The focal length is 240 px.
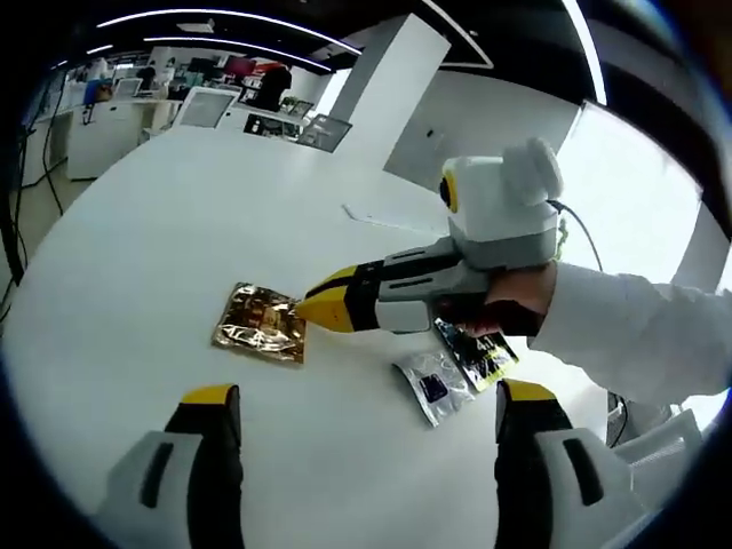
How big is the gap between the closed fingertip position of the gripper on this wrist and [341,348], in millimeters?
56

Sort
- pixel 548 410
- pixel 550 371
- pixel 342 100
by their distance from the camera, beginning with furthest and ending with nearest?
pixel 342 100
pixel 550 371
pixel 548 410

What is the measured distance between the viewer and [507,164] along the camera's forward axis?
10.0 centimetres

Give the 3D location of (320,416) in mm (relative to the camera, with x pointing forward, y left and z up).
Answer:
(125, 30, -85)

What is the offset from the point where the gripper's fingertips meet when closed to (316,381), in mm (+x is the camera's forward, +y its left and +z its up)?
(20, 33, -19)

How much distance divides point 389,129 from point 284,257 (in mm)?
2917

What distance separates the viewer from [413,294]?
138mm

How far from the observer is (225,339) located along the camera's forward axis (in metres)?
0.134

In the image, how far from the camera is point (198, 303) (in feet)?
0.469

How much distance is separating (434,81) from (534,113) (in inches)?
72.45

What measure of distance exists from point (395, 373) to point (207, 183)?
353 millimetres

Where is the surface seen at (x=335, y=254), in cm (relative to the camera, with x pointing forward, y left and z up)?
(27.9, 4.0, 2.4)

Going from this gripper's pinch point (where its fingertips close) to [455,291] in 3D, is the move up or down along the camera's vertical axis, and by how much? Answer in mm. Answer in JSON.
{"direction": "up", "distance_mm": 41}

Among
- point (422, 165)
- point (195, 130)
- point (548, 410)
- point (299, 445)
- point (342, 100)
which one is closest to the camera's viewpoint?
point (548, 410)

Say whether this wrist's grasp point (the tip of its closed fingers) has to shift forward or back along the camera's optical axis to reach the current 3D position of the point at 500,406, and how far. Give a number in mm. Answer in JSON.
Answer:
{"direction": "back", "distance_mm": 36}

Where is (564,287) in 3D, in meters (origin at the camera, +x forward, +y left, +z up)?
(0.114, -0.120, -0.008)

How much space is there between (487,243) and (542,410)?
0.089 meters

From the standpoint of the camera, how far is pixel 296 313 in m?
0.179

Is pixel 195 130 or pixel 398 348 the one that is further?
pixel 195 130

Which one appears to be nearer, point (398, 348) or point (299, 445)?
point (299, 445)

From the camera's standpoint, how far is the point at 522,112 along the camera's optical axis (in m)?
1.959

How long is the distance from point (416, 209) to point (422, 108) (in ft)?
11.472

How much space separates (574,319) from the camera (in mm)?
110

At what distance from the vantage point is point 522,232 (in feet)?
0.370

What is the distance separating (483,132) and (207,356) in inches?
129.56

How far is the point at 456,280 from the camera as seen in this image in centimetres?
13.5

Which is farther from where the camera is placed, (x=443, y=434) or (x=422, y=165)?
(x=422, y=165)
